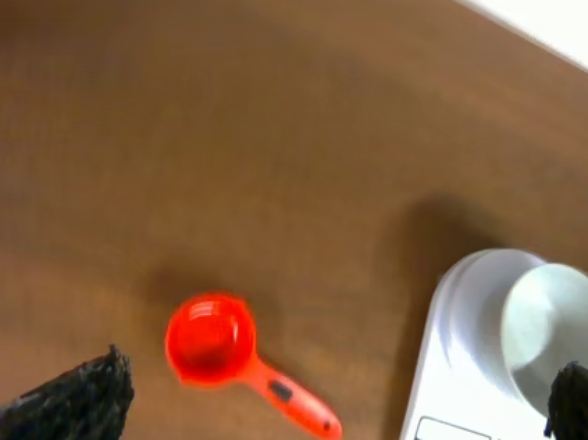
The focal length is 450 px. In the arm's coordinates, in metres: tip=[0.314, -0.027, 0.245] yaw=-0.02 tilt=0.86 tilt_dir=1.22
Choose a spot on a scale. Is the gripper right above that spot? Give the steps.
Scale: at (473, 435)
Going straight down, the gripper lands at: (223, 386)
Gap right in the picture ≈ 0.200 m
Gap up in the picture ≈ -0.035 m
Picture right, in the arm's axes = (cos(yaw), sin(yaw)) = (cos(-0.02), sin(-0.02)) = (1.000, -0.020)
Picture up, in the arm's axes = (-sin(yaw), cos(yaw)) = (0.020, 1.000)
Move = gap right × picture right + gap up × picture up = 0.200 × (1.000, -0.020) + (-0.035) × (0.020, 1.000) = (0.199, -0.039) m
Goal = tip + move = (0.314, -0.027) + (0.199, -0.039) = (0.513, -0.066) m
Length of the move = √(0.199² + (-0.039)²) = 0.203 m
Lined up (within 0.02 m)? 0.203 ≥ 0.02, so no
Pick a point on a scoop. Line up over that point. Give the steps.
Scoop: at (210, 336)
Going straight down, the gripper lands at: (223, 386)
Gap right in the picture ≈ -0.011 m
Gap up in the picture ≈ 0.033 m
Picture right, in the arm's axes = (cos(yaw), sin(yaw)) = (cos(-0.02), sin(-0.02)) = (1.000, -0.020)
Picture up, in the arm's axes = (-sin(yaw), cos(yaw)) = (0.020, 1.000)
Move = gap right × picture right + gap up × picture up = -0.011 × (1.000, -0.020) + 0.033 × (0.020, 1.000) = (-0.010, 0.033) m
Goal = tip + move = (0.314, -0.027) + (-0.010, 0.033) = (0.304, 0.006) m
Length of the move = √((-0.010)² + 0.033²) = 0.034 m
Lined up before the move (within 0.02 m)? 0.034 ≥ 0.02, so no
